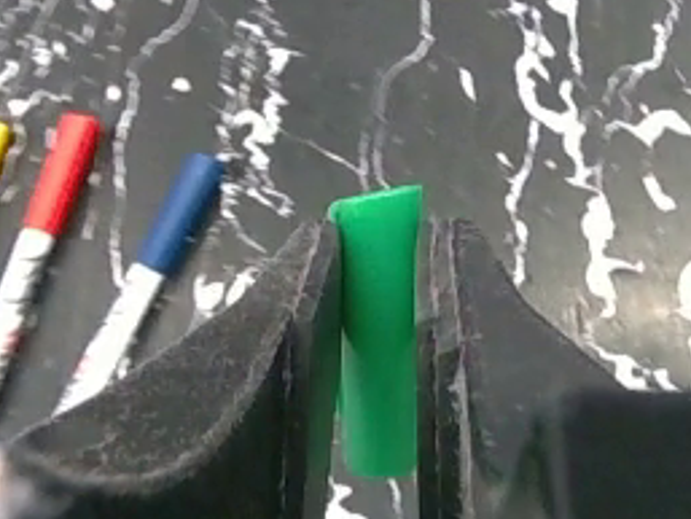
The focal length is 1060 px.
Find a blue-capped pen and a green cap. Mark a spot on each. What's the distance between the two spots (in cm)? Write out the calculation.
Blue-capped pen: at (184, 205), depth ≈ 34.2 cm
Green cap: at (375, 224), depth ≈ 14.6 cm
Difference across the image ≈ 7.5 cm
Depth difference = 34.2 − 14.6 = 19.6 cm
Distance = √(difference across the image² + depth difference²) = √(7.5² + 19.6²) = 21.0 cm
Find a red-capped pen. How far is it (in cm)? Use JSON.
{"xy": [65, 170], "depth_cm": 35.8}
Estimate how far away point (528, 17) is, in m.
0.335
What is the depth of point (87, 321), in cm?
35.2
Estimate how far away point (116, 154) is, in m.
0.365
